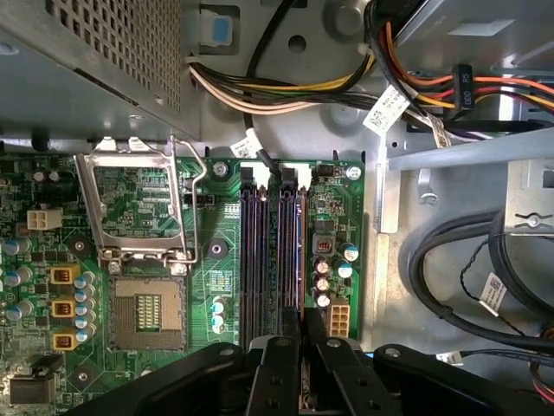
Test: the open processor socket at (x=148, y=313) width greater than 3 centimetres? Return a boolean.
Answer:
true
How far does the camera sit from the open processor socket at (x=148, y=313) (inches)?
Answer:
7.4 inches
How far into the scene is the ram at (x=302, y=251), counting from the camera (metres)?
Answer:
0.173 metres
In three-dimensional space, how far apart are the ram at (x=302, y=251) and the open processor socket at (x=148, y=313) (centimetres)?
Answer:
9.3 centimetres
